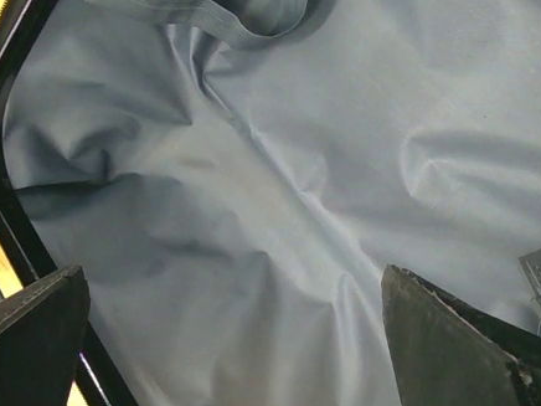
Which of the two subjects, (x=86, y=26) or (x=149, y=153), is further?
(x=149, y=153)

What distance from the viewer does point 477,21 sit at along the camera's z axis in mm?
265

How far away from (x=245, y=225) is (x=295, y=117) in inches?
3.26

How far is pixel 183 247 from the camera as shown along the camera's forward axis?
1.165 feet

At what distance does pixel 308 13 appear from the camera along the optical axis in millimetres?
311

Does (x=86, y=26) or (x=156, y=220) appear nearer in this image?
(x=86, y=26)

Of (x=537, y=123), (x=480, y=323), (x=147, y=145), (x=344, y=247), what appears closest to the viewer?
(x=480, y=323)

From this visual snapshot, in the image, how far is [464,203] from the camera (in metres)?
0.275

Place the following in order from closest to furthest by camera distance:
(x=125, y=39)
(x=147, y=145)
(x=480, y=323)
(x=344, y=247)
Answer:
(x=480, y=323), (x=344, y=247), (x=125, y=39), (x=147, y=145)

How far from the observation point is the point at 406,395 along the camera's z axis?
12.7 cm

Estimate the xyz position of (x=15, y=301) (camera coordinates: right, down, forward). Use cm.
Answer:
(-5.5, 2.1, 11.0)

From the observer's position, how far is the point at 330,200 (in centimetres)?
30.2

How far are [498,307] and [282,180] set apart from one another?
0.441 feet

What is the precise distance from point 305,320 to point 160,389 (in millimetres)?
98

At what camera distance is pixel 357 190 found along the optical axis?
29.8 centimetres

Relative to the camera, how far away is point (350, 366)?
317 mm

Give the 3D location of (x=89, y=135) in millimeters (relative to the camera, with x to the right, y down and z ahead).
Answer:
(-124, -46, 358)

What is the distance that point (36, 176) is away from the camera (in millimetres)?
338

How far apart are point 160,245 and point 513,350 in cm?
28.9

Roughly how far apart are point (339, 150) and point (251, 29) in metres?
0.088

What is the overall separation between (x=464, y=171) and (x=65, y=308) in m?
0.213

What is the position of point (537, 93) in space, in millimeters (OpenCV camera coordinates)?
(123, -50, 255)
